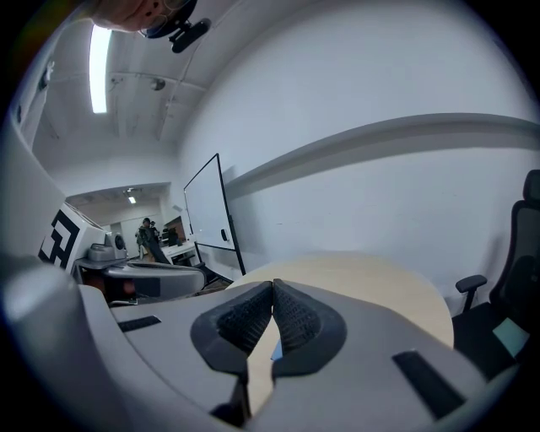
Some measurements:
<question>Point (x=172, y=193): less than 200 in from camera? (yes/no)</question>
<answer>Yes.</answer>
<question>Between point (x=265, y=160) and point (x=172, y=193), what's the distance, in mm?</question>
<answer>2669 mm.</answer>
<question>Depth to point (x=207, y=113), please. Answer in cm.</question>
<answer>140.4 cm.</answer>
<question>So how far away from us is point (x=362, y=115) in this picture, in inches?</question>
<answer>19.3 in.</answer>
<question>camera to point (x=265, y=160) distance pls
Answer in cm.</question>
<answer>94.8 cm.</answer>
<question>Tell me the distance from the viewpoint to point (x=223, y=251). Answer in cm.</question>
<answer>203.6 cm.</answer>
